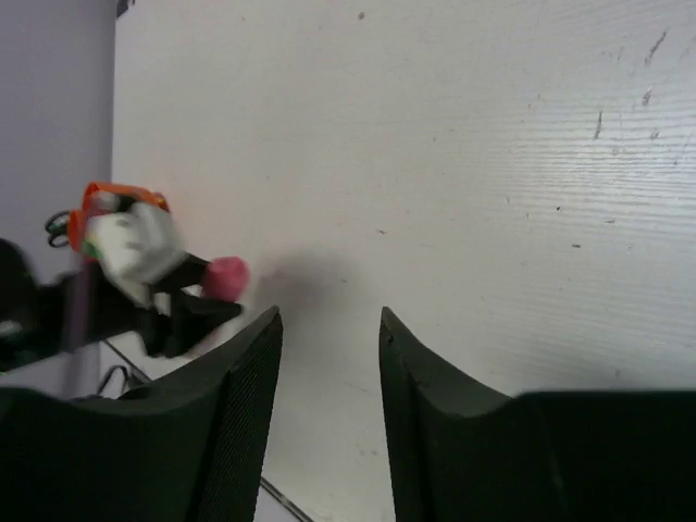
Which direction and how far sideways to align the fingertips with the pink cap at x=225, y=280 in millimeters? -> 113 mm to the left
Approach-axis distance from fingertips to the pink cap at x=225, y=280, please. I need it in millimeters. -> about 167 mm
